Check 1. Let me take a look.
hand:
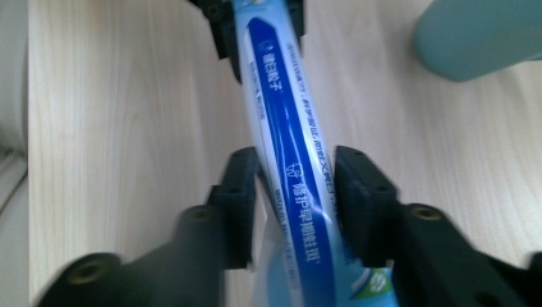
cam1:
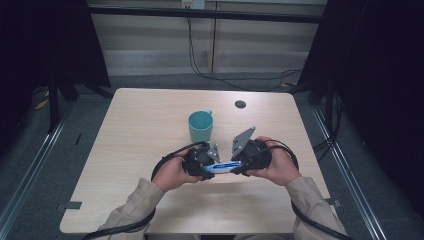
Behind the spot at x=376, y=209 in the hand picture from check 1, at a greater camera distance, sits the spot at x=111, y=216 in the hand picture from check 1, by 11 cm.
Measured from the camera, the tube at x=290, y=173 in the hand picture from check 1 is 8 cm away.
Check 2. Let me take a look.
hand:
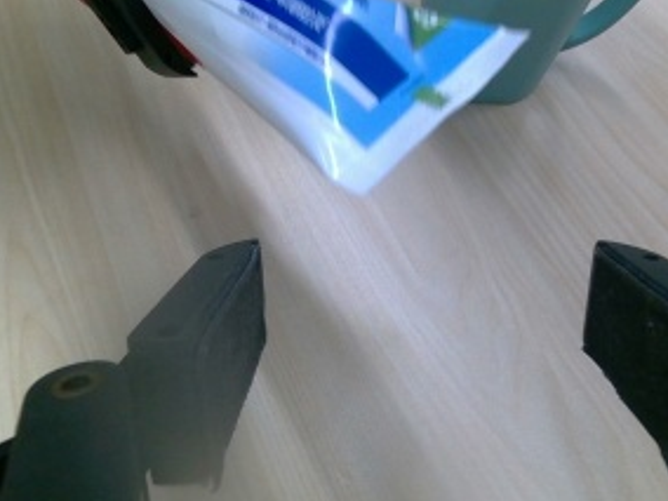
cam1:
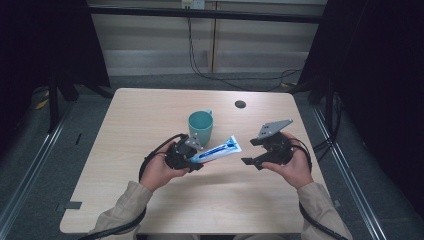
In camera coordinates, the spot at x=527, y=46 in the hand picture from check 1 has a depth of 17 cm.
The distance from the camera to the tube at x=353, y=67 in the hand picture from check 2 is 11 cm.
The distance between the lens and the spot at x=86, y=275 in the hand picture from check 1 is 6 cm.
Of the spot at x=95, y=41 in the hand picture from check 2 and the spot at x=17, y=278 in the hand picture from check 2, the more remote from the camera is the spot at x=95, y=41 in the hand picture from check 2.
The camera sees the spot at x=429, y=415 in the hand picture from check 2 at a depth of 21 cm.
